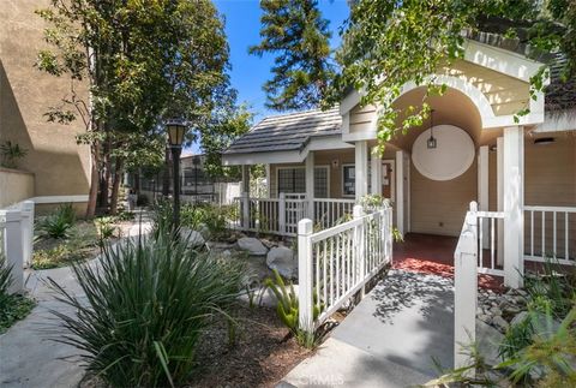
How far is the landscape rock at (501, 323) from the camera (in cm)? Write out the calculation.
Edge pixels: (492, 317), (507, 329)
True span ≈ 22.5 cm
Apparent span = √((507 − 492)² + (329 − 317)²) = 19 px
Focal length ≈ 310 px
Depth = focal length × true span ÷ apparent span = 310 × 22.5 ÷ 19 = 367.1 cm
